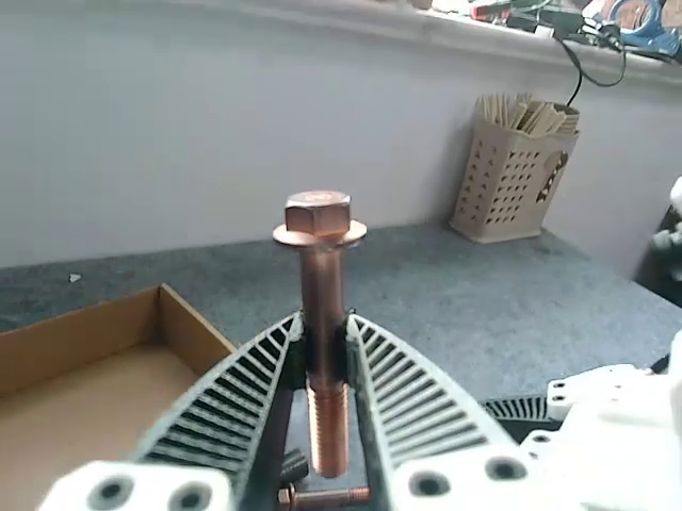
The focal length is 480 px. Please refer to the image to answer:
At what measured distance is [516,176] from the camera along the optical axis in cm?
67.1

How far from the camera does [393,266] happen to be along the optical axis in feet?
1.916

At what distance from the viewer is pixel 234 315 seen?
0.445 meters

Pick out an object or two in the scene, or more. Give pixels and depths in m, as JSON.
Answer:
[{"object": "bolt", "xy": [318, 266], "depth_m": 0.114}]

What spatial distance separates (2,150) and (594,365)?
575 millimetres

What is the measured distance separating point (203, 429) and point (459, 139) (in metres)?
0.638

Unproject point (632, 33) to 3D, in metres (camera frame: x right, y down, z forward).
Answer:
(0.498, -0.378, 0.819)

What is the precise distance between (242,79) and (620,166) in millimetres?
771

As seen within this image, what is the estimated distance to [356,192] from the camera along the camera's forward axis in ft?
2.025

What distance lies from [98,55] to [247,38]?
131mm

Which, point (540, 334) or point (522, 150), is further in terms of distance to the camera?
point (522, 150)

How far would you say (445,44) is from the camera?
1.843 ft

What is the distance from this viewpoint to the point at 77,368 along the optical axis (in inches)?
14.00

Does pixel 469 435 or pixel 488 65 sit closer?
pixel 469 435

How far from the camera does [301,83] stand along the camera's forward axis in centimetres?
50.4

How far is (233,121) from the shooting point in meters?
0.488

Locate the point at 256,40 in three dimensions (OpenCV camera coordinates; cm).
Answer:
(-8.0, -20.4, 45.9)

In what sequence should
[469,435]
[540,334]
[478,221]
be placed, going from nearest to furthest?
[469,435] < [540,334] < [478,221]
